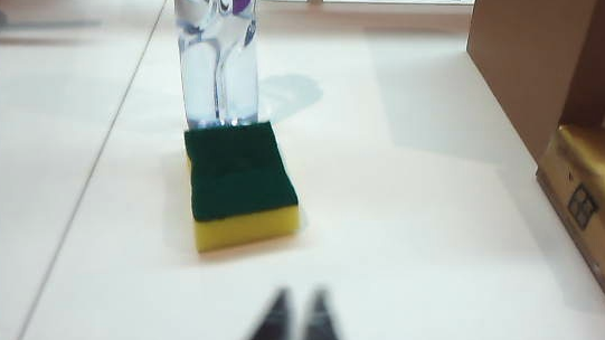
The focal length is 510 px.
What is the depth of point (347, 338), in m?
0.298
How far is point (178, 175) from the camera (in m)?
0.405
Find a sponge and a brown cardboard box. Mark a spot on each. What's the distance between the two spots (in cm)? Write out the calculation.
Sponge: pixel (245, 201), depth ≈ 34.6 cm
Brown cardboard box: pixel (585, 20), depth ≈ 36.8 cm
Difference across the image ≈ 27.3 cm
Depth difference = 36.8 - 34.6 = 2.2 cm
Straight-line distance = √(difference across the image² + depth difference²) = √(27.3² + 2.2²) = 27.4 cm
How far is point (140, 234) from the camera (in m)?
0.352
